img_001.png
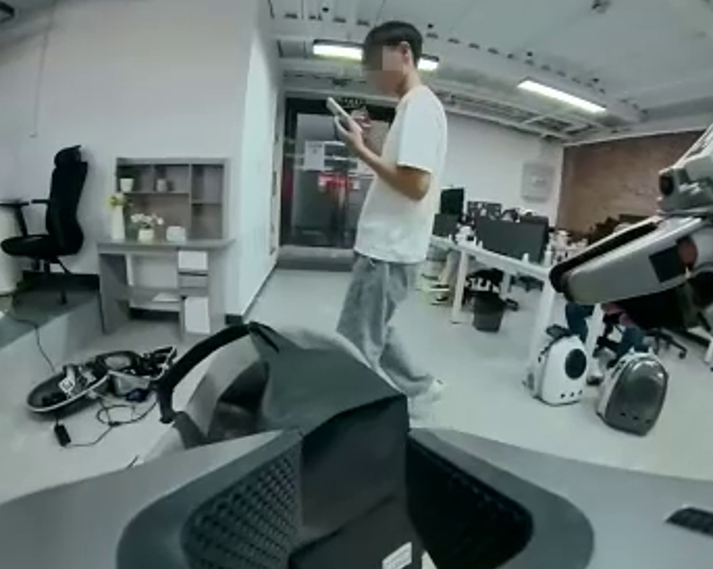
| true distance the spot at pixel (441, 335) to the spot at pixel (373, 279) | 173 cm |
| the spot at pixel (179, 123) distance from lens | 202 cm |
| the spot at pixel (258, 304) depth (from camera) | 305 cm |
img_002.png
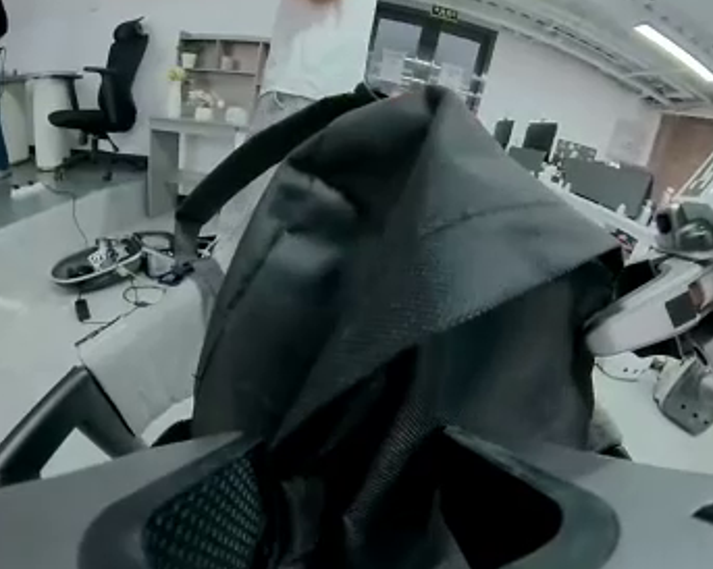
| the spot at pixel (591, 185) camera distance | 168 cm |
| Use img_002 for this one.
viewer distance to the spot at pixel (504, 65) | 350 cm |
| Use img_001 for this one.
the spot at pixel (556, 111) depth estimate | 364 cm |
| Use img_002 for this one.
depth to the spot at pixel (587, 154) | 208 cm |
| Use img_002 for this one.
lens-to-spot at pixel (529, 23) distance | 298 cm |
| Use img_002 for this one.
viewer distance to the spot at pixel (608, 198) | 153 cm |
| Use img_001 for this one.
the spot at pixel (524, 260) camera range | 189 cm |
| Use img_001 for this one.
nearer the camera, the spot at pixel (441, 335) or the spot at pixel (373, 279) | the spot at pixel (373, 279) |
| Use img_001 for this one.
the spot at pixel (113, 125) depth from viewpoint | 192 cm |
